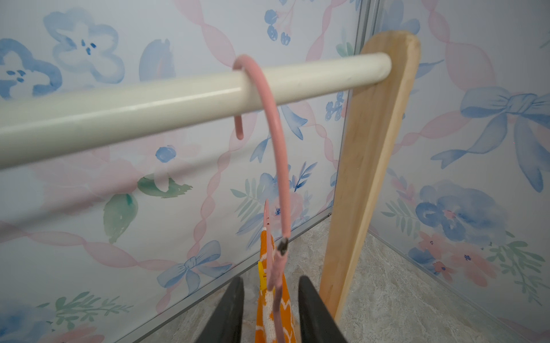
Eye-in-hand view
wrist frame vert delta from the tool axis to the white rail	7.8cm up
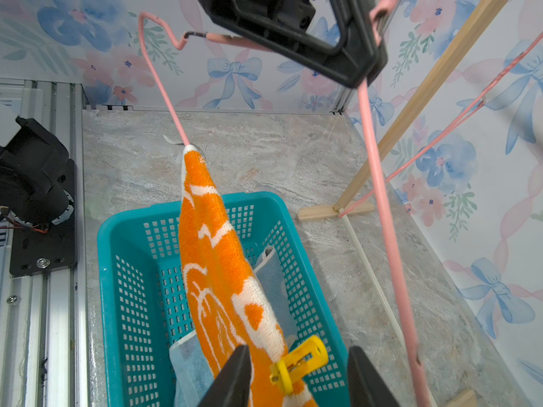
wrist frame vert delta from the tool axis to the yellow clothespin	0.7cm up
